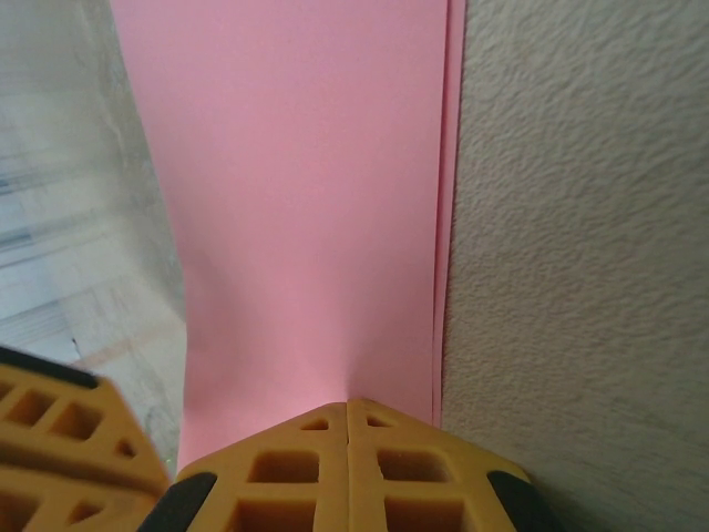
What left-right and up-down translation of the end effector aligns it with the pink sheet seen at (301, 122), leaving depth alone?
left: 0.009 meters; up: 0.061 meters

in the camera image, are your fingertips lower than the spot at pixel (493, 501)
no

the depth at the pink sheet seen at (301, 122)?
~0.071 meters

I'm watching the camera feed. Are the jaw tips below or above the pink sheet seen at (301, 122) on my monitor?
below

